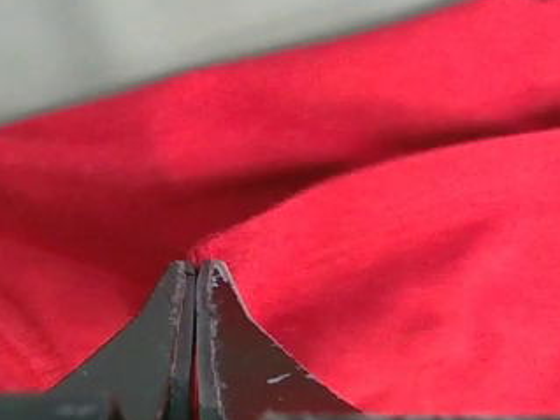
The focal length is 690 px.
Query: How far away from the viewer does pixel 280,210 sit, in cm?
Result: It's about 17.6 cm away.
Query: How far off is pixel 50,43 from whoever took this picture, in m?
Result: About 0.160 m from the camera.
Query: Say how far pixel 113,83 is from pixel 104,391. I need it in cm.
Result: roughly 10.7 cm
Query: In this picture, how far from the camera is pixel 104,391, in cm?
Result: It's roughly 7.8 cm from the lens.
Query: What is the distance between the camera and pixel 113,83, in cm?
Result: It's roughly 16.8 cm from the lens.
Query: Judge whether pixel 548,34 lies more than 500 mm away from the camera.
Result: No.
